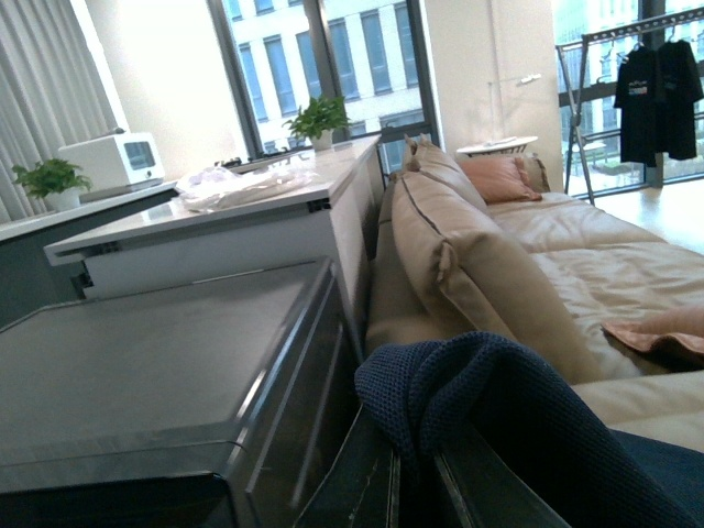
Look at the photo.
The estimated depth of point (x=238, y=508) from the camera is 294 millimeters.
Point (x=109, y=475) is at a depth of 318 millimeters.
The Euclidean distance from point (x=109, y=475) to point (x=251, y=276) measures 480 millimeters.
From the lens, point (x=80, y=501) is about 313 millimeters away.
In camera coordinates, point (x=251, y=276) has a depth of 778 millimeters.
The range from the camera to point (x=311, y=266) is 746 millimeters.
